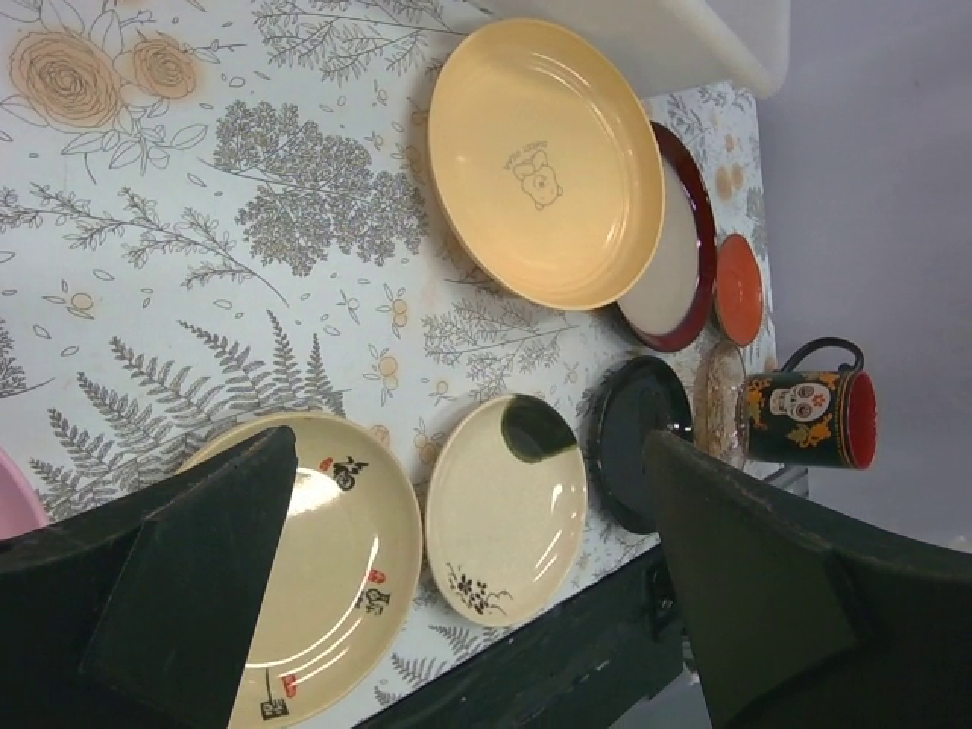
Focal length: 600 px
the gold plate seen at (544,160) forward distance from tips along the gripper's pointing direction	30.5 cm
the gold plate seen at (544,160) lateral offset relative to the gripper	Right 5.0 cm
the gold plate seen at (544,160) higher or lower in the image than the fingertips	Higher
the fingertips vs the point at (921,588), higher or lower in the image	Higher
